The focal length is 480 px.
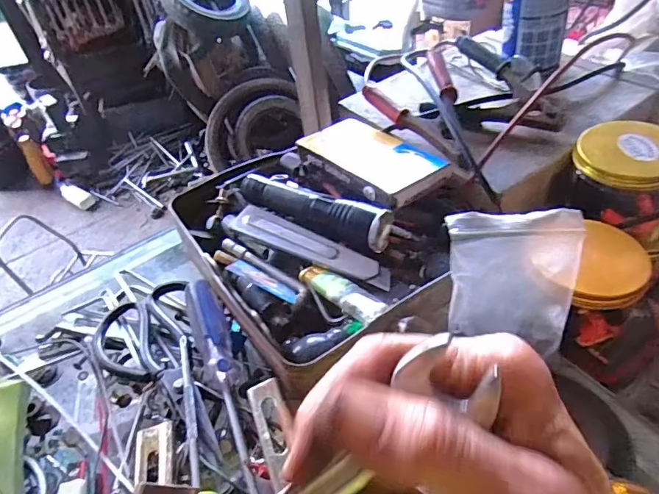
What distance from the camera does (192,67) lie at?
2.252m

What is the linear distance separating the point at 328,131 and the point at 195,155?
6.775 ft

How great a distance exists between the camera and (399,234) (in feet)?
1.314

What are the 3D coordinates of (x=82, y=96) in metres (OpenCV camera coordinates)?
(-1.270, -0.772, 2.442)

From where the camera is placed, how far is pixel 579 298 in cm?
36.9

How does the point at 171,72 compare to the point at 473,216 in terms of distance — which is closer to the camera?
the point at 473,216

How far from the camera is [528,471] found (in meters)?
0.121

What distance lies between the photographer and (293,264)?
16.19 inches

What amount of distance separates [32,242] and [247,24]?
1.426m

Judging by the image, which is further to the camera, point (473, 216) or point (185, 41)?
point (185, 41)

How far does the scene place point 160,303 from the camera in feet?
1.412

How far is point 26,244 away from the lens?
200.6cm

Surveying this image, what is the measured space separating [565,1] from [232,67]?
7.440 ft

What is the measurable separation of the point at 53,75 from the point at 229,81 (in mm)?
876

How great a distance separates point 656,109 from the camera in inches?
19.61

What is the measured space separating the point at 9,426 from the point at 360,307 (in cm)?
26.0

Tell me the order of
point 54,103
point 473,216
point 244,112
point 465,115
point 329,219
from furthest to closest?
1. point 54,103
2. point 244,112
3. point 465,115
4. point 329,219
5. point 473,216

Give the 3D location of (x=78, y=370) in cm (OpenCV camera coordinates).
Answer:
(-21.1, 10.3, 39.9)

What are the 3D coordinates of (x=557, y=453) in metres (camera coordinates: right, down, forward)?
(0.064, 0.057, 0.132)

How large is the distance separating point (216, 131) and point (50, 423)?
6.358 ft

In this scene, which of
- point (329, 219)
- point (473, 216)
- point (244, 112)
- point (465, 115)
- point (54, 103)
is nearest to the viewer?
point (473, 216)

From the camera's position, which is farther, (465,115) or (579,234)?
(465,115)

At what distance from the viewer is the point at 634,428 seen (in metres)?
0.319
